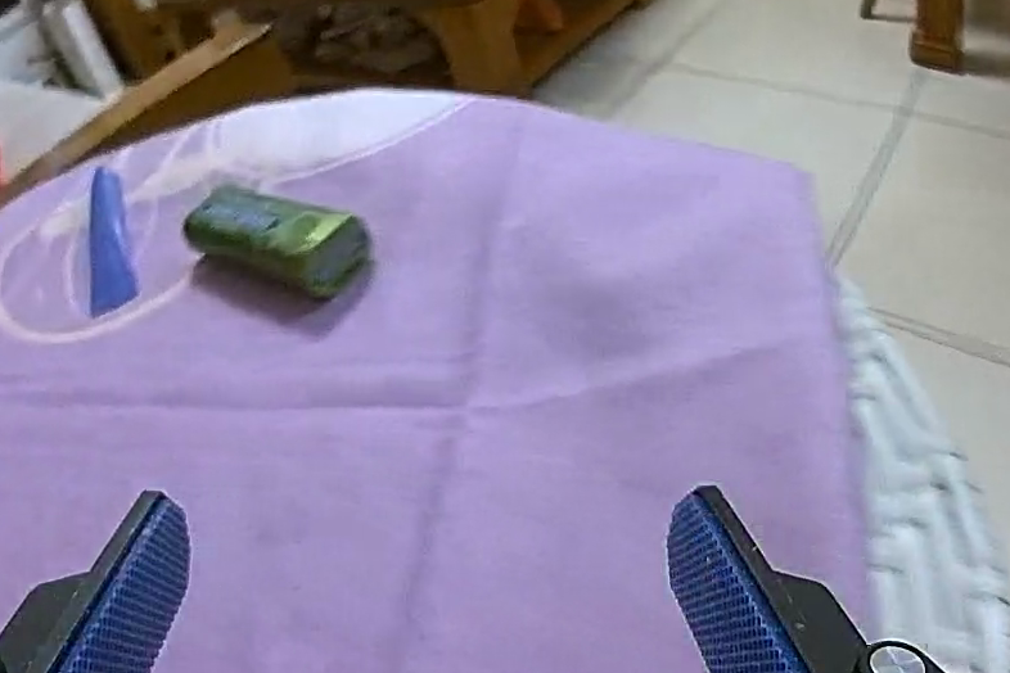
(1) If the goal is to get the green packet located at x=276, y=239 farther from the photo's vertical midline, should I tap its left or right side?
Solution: right
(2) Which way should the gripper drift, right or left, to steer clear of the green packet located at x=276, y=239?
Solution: right
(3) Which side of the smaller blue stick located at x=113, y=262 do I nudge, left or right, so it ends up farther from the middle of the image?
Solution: right
